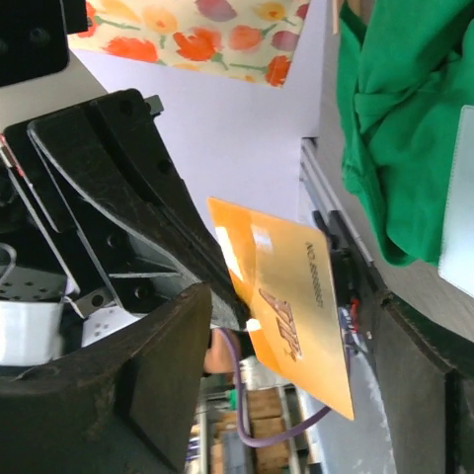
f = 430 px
For this frame, decide whether the end effector is aligned with the gold card near 276,249 to within 50mm. Reply YES or NO. Answer: YES
At what distance from the camera does the gold card near 276,249 appear? Answer: 136mm
